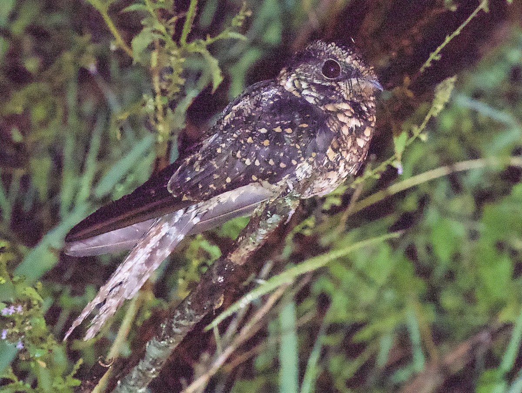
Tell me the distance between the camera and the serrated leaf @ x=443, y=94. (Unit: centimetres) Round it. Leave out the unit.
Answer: 26
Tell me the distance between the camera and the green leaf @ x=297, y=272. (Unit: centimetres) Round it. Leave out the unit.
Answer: 26
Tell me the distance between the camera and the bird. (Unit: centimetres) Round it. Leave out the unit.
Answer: 23
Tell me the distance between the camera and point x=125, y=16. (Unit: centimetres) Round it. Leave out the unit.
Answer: 28
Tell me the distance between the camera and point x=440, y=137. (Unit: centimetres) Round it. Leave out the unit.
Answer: 30
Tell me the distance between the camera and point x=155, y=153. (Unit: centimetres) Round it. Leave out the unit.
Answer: 27
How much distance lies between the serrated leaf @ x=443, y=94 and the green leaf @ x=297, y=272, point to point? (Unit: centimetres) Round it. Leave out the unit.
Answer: 13
